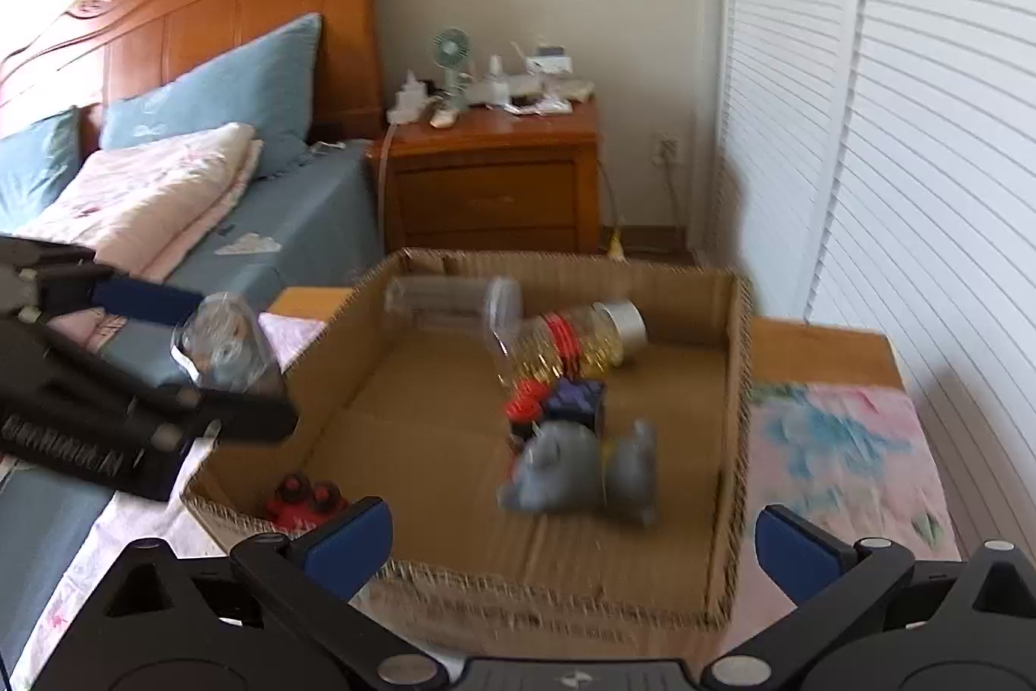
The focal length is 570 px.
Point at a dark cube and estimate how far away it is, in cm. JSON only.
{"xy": [576, 400], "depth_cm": 31.0}
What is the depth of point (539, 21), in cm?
121.0
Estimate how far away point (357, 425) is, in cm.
34.2
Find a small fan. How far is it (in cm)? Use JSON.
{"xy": [453, 48], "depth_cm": 110.2}
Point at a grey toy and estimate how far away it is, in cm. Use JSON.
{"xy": [558, 472], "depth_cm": 25.4}
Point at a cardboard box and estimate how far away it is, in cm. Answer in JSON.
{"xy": [403, 421], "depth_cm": 34.5}
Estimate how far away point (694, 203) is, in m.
1.533
